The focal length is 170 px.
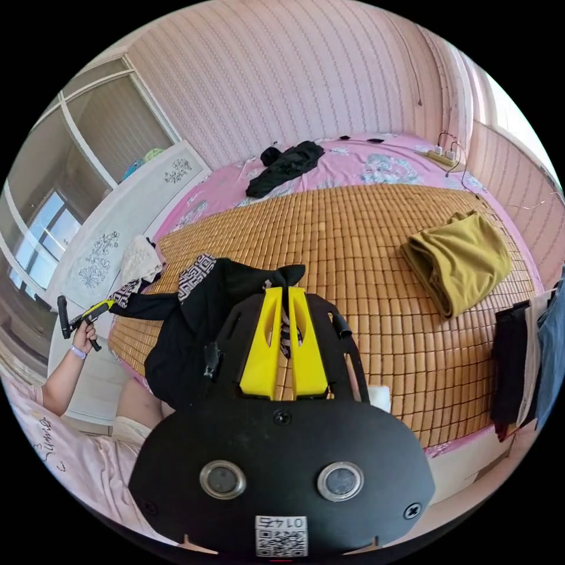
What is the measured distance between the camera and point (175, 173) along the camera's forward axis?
105.7 cm

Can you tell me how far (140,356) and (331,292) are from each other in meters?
0.684

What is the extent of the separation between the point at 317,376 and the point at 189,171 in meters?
1.797

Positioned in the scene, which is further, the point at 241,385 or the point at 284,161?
the point at 284,161

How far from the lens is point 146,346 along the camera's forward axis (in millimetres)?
466

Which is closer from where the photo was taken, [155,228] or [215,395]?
[215,395]

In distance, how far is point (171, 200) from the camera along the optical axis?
1064 mm

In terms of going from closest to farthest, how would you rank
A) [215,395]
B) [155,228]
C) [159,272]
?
[215,395] → [159,272] → [155,228]

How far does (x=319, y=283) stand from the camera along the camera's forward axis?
1.229 feet

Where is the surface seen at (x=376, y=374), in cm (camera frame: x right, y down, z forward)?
(17.0, 15.1, 24.1)

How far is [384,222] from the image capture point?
40.0cm

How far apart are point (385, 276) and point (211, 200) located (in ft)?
3.397

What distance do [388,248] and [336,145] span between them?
3.260ft

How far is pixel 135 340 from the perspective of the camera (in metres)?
0.511

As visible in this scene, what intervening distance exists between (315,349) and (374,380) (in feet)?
0.843

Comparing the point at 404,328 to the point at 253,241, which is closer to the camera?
the point at 404,328

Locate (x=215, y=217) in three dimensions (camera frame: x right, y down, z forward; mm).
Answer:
(-322, -353, 741)

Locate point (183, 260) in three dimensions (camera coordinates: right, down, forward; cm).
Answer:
(-42.2, -12.2, 64.1)

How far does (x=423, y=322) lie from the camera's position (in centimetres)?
24.8

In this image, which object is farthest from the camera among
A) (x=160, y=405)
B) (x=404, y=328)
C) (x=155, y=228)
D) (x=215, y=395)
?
(x=155, y=228)

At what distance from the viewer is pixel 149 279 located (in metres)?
0.598

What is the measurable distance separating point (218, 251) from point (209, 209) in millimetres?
452

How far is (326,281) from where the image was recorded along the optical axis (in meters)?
0.373
